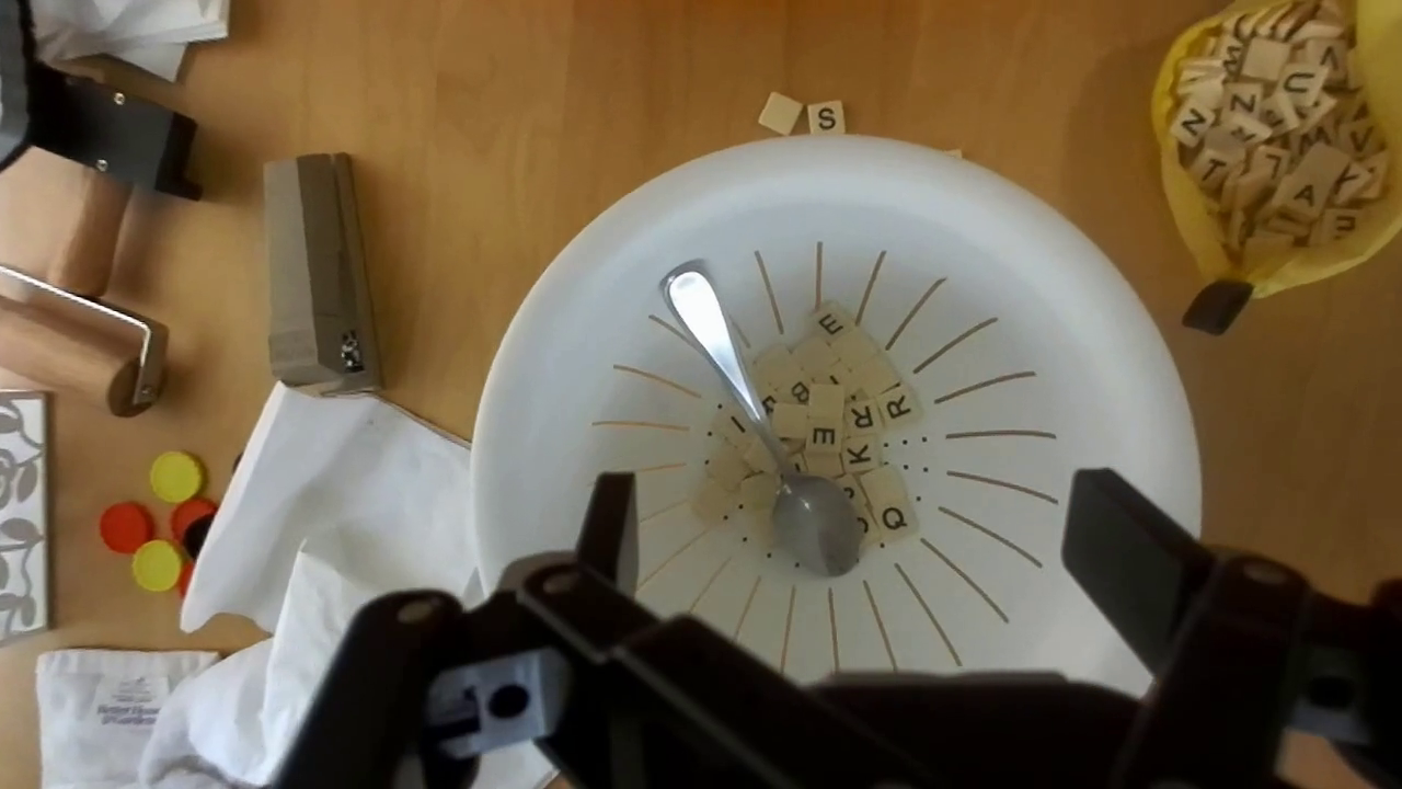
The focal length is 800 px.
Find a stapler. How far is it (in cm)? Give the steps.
Position in the image: (318, 273)
Edge pixels: (303, 156), (328, 393)
Span in pixels = √((328 − 303)² + (393 − 156)²) = 238 px
Physical span ≈ 13.5 cm
Depth = focal length × physical span ÷ span in pixels = 800 × 13.5 ÷ 238 = 45.4 cm
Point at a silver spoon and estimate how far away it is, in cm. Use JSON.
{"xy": [819, 528], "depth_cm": 41.2}
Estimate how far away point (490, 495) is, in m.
0.309
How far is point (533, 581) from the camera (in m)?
0.115
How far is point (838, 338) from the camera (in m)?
0.425
